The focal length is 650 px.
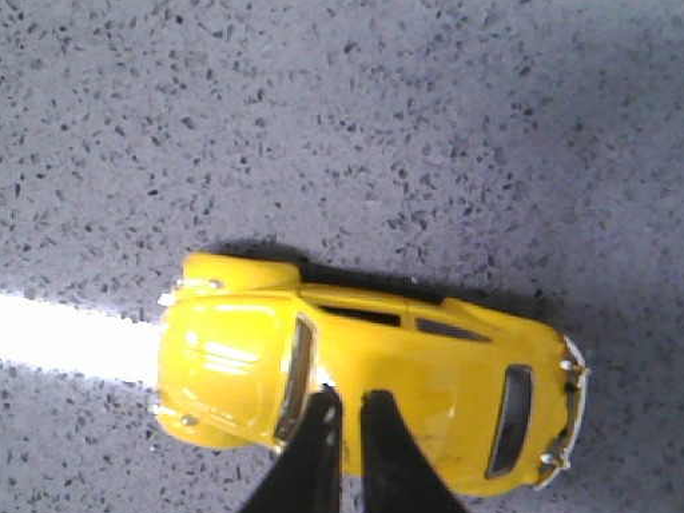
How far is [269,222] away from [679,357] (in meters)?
0.12

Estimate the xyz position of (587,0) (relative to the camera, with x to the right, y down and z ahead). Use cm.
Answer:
(6.8, -7.1, 18.2)

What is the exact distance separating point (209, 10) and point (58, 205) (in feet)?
0.22

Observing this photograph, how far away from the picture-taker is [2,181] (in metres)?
0.18

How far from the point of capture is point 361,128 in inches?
7.17

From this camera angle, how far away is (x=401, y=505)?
7.8cm

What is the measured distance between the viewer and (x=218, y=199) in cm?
18.2

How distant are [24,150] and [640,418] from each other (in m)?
0.19

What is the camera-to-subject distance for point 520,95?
0.598ft

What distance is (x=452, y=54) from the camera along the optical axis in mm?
182

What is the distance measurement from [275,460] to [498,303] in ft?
0.36

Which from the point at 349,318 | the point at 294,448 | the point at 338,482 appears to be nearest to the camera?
the point at 294,448

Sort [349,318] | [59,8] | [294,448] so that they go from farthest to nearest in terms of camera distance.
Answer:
1. [59,8]
2. [349,318]
3. [294,448]

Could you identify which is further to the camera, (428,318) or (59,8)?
(59,8)

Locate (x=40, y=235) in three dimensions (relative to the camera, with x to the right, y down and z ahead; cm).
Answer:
(-8.3, -0.6, 18.2)

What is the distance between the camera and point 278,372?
15.3 cm

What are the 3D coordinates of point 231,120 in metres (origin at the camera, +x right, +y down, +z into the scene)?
(-0.031, -0.038, 0.182)

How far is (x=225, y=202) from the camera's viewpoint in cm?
18.2

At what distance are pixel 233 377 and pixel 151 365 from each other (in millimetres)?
39

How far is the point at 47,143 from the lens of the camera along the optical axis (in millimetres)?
181

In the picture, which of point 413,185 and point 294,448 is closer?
point 294,448

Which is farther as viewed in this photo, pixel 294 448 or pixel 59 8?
pixel 59 8

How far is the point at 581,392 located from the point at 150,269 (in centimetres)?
12.0
